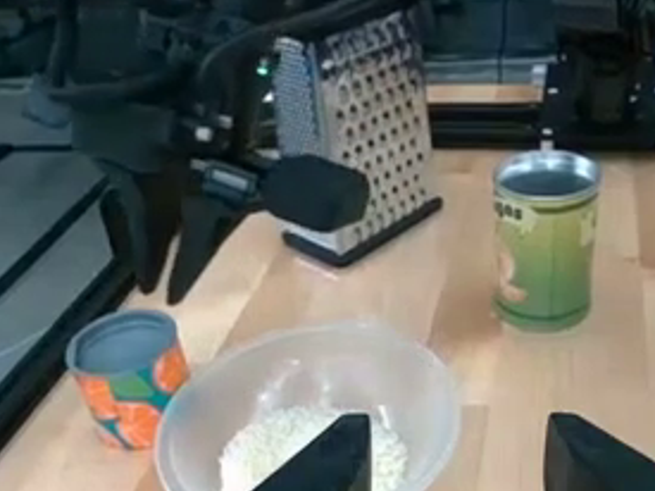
Measured from the camera, the spot at pixel x=463, y=222 is 64 cm away.
Looking through the camera, the spot at pixel x=1, y=249 is about 262 cm away.
Measured from the camera, the closer of the spot at pixel x=32, y=48 and the spot at pixel x=487, y=172 is the spot at pixel x=487, y=172.
